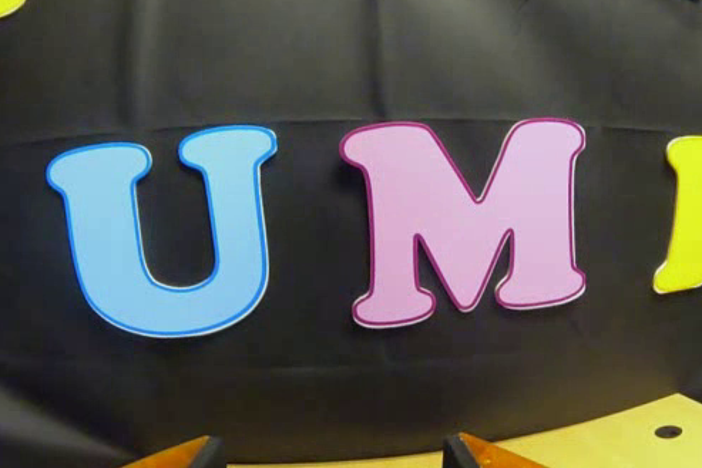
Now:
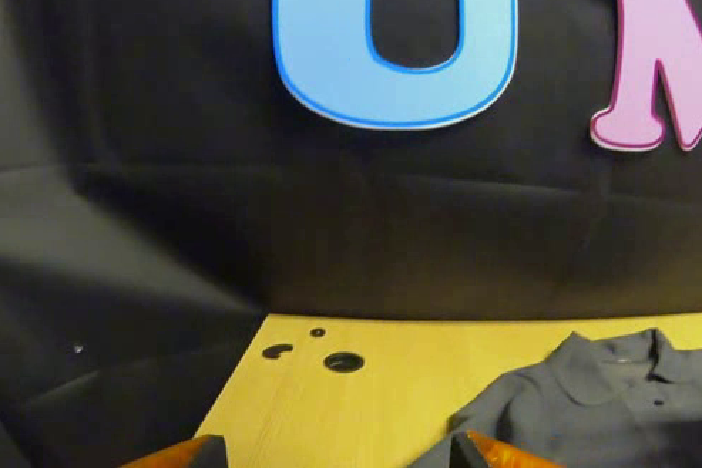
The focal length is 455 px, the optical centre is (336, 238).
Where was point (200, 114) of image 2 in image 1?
[43, 320]
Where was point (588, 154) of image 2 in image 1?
[358, 335]
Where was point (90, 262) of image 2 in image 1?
out of view
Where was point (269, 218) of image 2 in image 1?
[111, 396]
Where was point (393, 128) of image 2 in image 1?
[179, 336]
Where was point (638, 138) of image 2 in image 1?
[406, 313]
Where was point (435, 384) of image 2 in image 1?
out of view
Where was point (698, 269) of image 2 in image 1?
[524, 404]
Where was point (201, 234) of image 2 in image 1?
[67, 405]
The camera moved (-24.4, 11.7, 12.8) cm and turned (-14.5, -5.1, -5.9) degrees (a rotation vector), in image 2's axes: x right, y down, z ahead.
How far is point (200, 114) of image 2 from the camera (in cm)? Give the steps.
Match in image 1: (43, 320)
Lens distortion: too large to triangulate
Depth: about 52.8 cm
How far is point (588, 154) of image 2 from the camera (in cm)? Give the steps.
Match in image 1: (358, 335)
Lens distortion: too large to triangulate
Depth: about 51.5 cm
